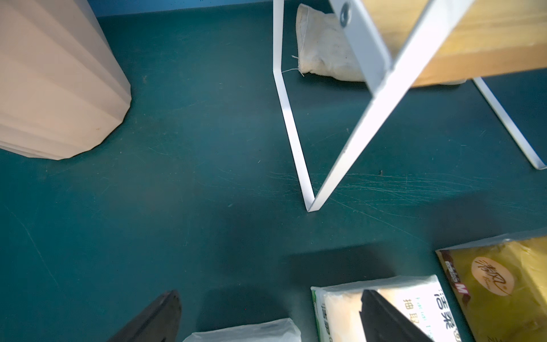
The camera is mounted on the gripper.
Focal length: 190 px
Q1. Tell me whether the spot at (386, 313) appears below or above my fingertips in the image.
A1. In the image, the spot at (386, 313) is below the fingertips.

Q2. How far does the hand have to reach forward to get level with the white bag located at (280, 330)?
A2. In the pointing direction, the distance still to close between the jaws and the white bag located at (280, 330) is 0.021 meters.

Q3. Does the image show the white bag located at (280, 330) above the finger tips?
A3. No.

